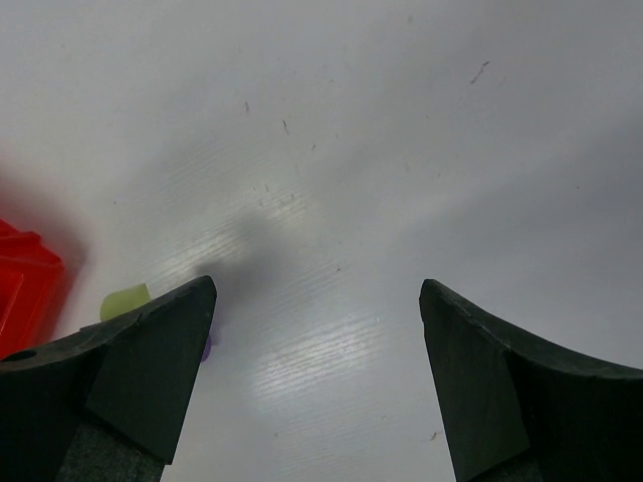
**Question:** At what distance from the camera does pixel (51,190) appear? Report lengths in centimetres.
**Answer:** 36.7

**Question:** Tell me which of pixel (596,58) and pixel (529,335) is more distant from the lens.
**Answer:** pixel (596,58)

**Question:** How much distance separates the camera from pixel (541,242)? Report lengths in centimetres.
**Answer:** 28.6

